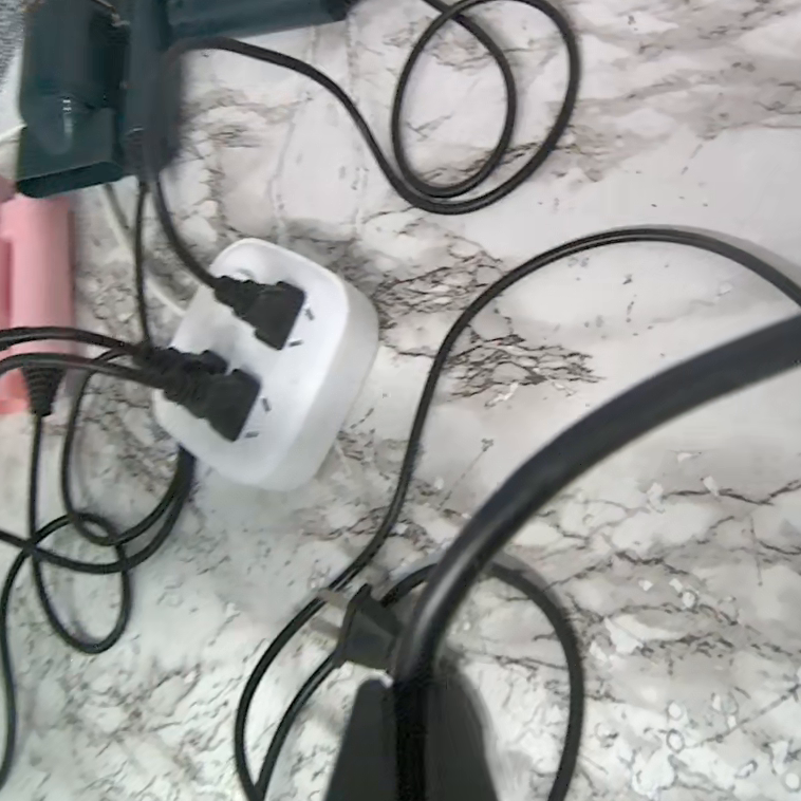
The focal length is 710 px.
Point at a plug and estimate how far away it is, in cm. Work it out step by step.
Pixel: (266, 309)
Endpoints: (213, 284), (294, 322)
Size in pixels = √((294 − 213)² + (322 − 284)²) = 89 px
Physical size ≈ 4.0 cm
Depth = focal length × physical size / size in pixels = 710 × 4.0 / 89 = 31.9 cm
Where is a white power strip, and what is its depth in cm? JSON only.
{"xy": [315, 371], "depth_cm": 31.1}
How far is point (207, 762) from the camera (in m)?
0.311
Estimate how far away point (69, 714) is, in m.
0.357
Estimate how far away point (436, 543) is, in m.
0.292
